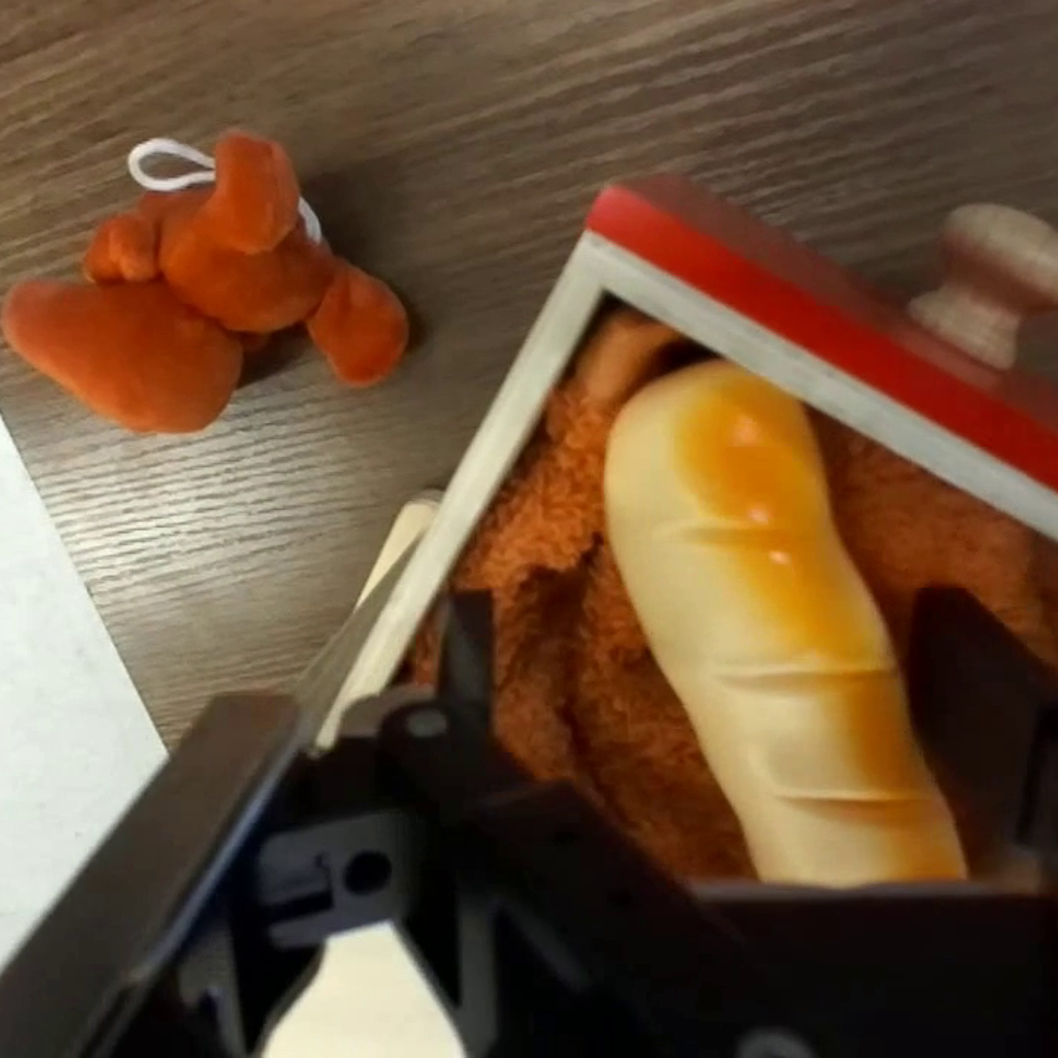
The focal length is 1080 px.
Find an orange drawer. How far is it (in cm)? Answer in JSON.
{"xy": [916, 425], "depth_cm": 13.3}
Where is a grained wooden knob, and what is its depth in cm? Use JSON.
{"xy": [1005, 272], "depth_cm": 15.6}
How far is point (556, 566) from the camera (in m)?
0.172
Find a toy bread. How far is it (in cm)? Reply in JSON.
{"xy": [770, 589], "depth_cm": 14.5}
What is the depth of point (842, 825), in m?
0.147
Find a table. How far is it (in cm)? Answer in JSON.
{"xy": [916, 87], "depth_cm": 19.9}
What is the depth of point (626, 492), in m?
0.153
